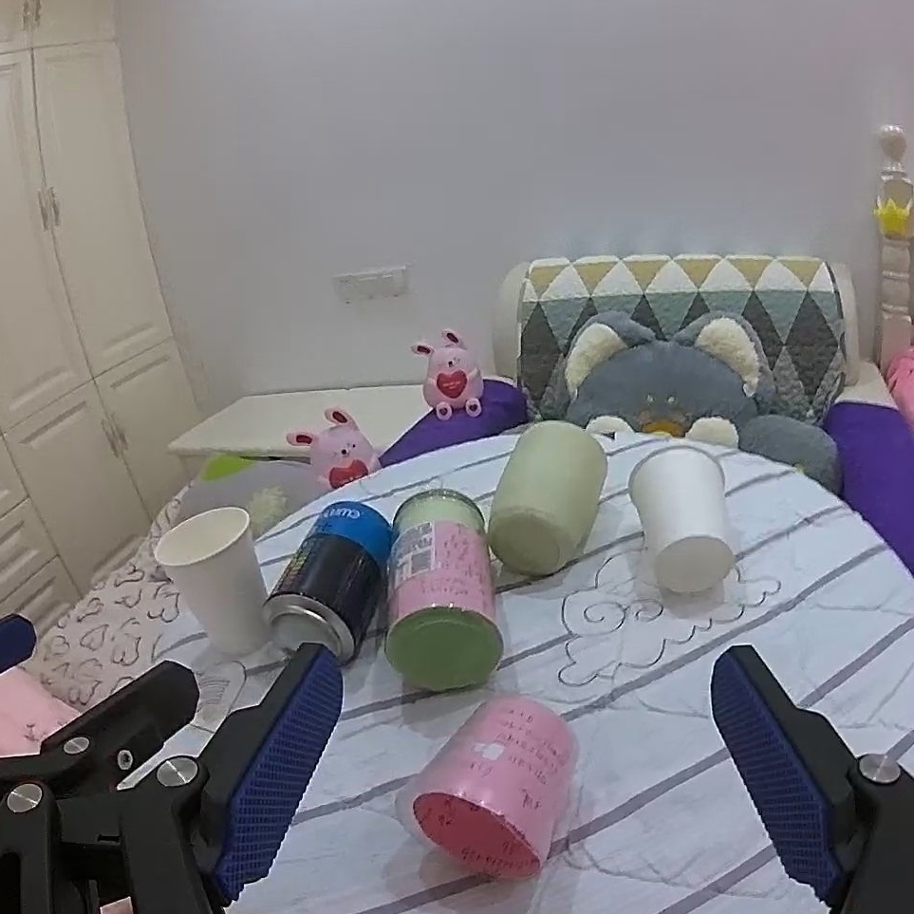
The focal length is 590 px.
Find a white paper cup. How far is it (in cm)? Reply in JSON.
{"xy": [679, 482], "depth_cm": 38.6}
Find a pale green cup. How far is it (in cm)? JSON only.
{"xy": [542, 516], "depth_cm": 39.3}
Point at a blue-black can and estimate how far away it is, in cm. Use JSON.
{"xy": [326, 598], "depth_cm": 34.0}
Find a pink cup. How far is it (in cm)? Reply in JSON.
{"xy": [489, 799], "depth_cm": 20.5}
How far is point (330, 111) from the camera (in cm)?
123.4
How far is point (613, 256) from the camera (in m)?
1.229
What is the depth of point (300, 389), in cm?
178.3
